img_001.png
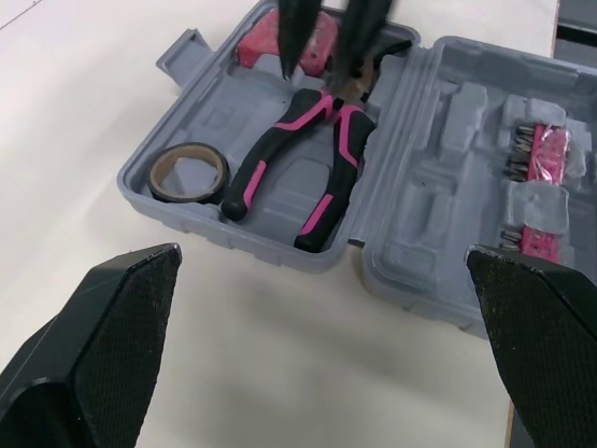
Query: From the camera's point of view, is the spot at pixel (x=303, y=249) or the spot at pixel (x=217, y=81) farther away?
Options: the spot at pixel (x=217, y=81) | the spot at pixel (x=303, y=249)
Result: the spot at pixel (x=217, y=81)
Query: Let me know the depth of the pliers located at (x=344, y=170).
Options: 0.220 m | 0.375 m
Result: 0.220 m
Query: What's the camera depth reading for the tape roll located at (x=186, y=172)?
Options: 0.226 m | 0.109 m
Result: 0.226 m
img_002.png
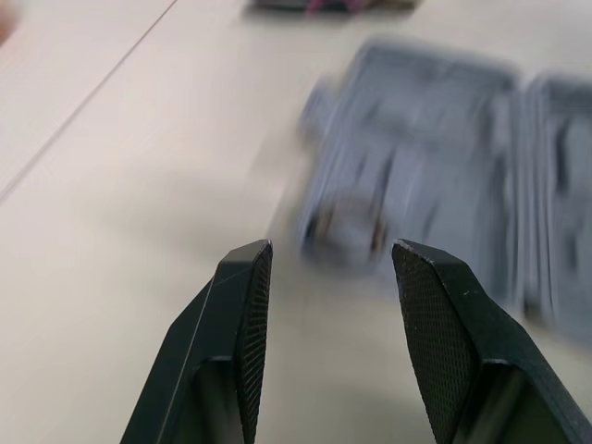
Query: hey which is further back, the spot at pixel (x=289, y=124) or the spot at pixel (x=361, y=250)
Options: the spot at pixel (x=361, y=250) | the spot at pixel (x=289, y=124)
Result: the spot at pixel (x=289, y=124)
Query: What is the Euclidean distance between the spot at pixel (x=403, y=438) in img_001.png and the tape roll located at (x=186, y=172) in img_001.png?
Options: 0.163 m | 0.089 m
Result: 0.163 m
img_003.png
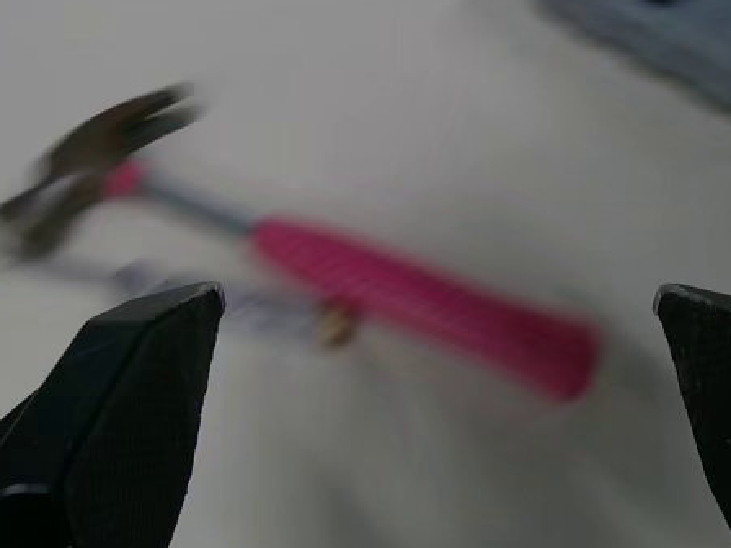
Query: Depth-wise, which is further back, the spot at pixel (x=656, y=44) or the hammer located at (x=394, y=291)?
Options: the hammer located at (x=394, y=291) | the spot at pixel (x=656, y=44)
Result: the spot at pixel (x=656, y=44)
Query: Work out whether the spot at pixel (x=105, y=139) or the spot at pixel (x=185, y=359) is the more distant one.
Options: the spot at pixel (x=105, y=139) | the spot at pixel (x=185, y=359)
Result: the spot at pixel (x=105, y=139)
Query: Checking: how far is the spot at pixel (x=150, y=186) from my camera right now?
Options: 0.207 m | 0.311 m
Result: 0.207 m
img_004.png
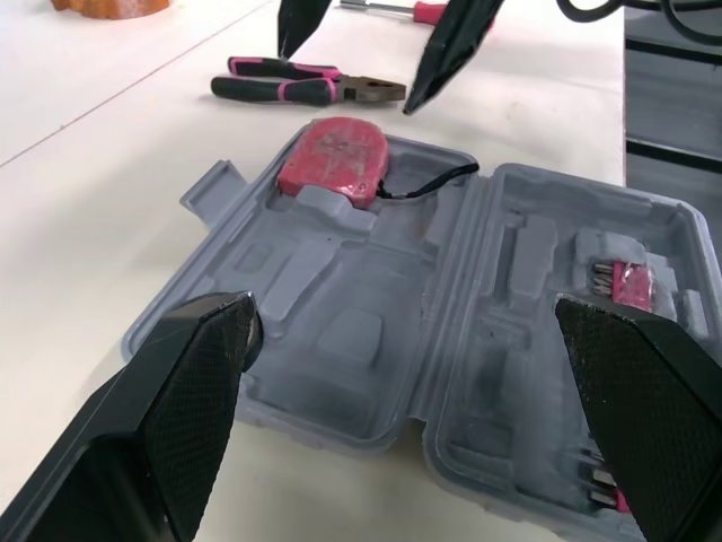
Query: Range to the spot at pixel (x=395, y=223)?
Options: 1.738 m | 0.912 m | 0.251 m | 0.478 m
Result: 0.251 m
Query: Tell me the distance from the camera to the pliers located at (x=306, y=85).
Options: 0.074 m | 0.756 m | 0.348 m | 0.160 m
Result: 0.348 m
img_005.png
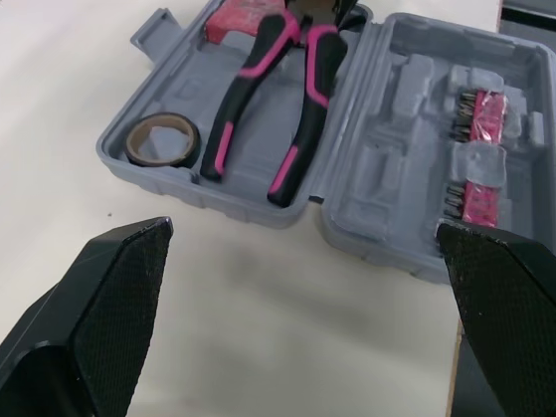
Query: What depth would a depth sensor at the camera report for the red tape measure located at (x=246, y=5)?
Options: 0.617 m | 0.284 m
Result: 0.284 m
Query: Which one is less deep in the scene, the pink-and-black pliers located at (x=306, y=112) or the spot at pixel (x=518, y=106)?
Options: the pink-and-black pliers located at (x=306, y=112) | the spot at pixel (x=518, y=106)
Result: the pink-and-black pliers located at (x=306, y=112)
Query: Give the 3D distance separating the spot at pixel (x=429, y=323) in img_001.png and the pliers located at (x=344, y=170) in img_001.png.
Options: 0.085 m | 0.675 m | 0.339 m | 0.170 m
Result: 0.085 m
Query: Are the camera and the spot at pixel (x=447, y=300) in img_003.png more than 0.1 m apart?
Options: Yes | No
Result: Yes
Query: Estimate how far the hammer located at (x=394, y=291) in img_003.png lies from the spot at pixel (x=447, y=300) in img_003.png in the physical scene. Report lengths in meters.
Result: 0.015 m
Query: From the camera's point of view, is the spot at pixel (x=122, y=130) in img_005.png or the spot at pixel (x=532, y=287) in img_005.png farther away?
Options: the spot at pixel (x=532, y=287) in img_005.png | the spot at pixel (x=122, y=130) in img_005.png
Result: the spot at pixel (x=122, y=130) in img_005.png
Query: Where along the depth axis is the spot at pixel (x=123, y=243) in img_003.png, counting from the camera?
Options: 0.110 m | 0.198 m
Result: 0.198 m
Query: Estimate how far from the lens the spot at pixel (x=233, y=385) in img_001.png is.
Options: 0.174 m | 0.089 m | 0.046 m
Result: 0.174 m
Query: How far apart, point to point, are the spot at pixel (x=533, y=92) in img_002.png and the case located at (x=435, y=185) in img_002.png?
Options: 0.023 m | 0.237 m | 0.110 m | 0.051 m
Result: 0.110 m
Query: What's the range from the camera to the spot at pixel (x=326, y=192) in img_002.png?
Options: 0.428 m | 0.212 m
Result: 0.212 m
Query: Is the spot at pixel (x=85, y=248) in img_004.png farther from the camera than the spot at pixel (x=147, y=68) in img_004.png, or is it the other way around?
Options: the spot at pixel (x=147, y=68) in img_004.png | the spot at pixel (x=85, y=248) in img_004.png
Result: the spot at pixel (x=147, y=68) in img_004.png
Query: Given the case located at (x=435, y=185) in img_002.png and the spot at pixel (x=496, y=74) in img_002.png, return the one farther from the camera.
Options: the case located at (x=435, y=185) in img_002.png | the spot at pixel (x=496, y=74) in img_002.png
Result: the spot at pixel (x=496, y=74) in img_002.png
